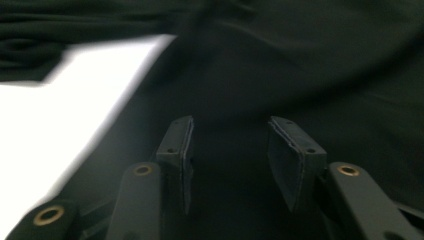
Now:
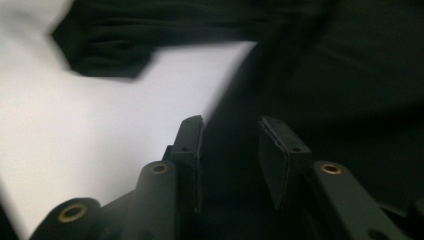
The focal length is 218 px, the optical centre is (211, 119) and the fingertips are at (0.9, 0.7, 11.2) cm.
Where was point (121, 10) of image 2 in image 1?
[20, 4]
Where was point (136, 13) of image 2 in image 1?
[39, 8]
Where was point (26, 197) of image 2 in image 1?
out of view
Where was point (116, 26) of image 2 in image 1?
[15, 23]
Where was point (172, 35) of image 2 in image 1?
[83, 31]
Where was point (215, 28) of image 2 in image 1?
[129, 22]
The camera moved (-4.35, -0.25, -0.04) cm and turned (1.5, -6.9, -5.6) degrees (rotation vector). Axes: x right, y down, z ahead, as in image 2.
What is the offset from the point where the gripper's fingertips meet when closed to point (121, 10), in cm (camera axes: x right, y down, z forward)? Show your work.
Match in image 1: (20, 4)
Lens distortion: small
Without the rotation = (20, 4) rotated by (-1.5, 6.9, 5.6) degrees = (74, 6)
Disparity in x = 74 - 121 = -47 px
Pixels from centre = 74 - 211 = -137 px
Depth = (focal length × move right - pixels from centre × move ahead) / disparity = (218 × (-4.35) - (-137) × (-0.04)) / (-47) = (-948.3 - 5.48) / (-47) = -953.78 / (-47) = 20.3 cm
Right of the camera ≈ -8.5 cm
Down from the camera ≈ -10.3 cm
Offset = (right, down, depth) - fingertips = (-8.5, -10.3, 20.3) - (0.9, 0.7, 11.2) = (-9.4, -11.0, 9.1) cm
Between the fingers? no
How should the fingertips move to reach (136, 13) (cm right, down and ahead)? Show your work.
Match in image 1: (39, 8)
Lens distortion: small
Without the rotation = (39, 8) rotated by (-1.5, 6.9, 5.6) degrees = (90, 10)
Disparity in x = 90 - 136 = -46 px
Pixels from centre = 90 - 211 = -121 px
Depth = (focal length × move right - pixels from centre × move ahead) / disparity = (218 × (-4.35) - (-121) × (-0.04)) / (-46) = (-948.3 - 4.84) / (-46) = -953.14 / (-46) = 20.7 cm
Right of the camera ≈ -7.2 cm
Down from the camera ≈ -10.2 cm
Offset = (right, down, depth) - fingertips = (-7.2, -10.2, 20.7) - (0.9, 0.7, 11.2) = (-8.1, -10.9, 9.5) cm
Between the fingers? no
